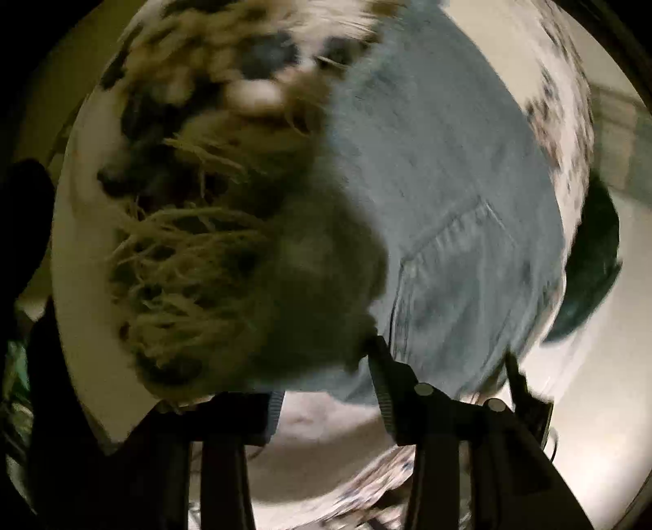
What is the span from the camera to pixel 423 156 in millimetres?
117
